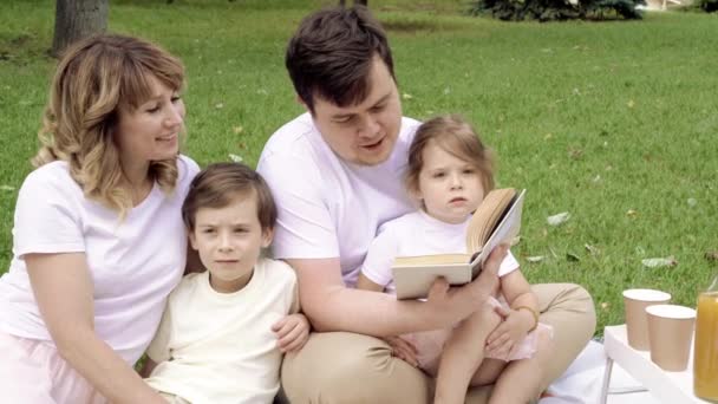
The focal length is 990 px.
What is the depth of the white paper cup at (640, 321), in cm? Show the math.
Opposite edges: (645, 288), (645, 351)
Real size ≈ 16.4 cm
Size in the image = 351 − 288 = 63 px
Distance = focal length × real size ÷ size in the image = 990 × 16.4 ÷ 63 = 257.7 cm
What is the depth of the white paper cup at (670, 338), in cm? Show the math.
Opposite edges: (670, 304), (670, 371)
Real size ≈ 16.6 cm
Size in the image = 371 − 304 = 67 px
Distance = focal length × real size ÷ size in the image = 990 × 16.6 ÷ 67 = 245.3 cm
